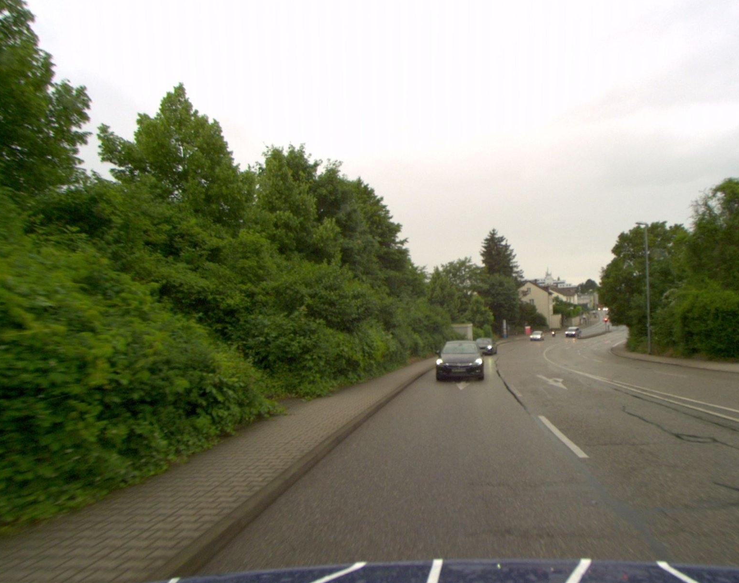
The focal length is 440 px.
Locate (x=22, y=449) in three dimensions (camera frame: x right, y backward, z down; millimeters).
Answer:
(-2879, -4097, 1367)

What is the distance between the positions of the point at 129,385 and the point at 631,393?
40.0ft

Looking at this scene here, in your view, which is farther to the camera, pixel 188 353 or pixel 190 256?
pixel 190 256

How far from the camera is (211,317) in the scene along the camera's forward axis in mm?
13264

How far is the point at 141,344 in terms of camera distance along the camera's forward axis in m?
5.37

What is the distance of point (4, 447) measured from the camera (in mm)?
4022

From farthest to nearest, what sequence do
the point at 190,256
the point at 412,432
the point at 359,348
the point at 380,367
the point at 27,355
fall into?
the point at 380,367 → the point at 359,348 → the point at 190,256 → the point at 412,432 → the point at 27,355

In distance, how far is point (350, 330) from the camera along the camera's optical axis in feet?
49.9

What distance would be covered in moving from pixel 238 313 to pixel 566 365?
61.6 ft

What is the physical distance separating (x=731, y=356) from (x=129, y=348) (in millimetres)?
26884

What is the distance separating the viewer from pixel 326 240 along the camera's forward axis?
2401 centimetres

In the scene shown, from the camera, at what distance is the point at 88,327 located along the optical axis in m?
5.03

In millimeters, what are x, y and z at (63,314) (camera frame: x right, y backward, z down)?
(-3120, -5149, 280)

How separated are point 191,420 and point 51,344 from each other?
2.78m

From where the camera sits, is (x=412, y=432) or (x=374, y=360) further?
(x=374, y=360)

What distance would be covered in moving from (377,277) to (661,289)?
21736 millimetres

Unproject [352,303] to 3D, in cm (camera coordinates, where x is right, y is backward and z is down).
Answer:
(-45, -1507, 46)

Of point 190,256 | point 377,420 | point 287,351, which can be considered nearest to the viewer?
point 377,420

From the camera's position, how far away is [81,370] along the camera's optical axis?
4.38m

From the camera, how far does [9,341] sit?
4.23 meters

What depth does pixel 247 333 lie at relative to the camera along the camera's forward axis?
13.0m

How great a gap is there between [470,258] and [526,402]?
6892cm
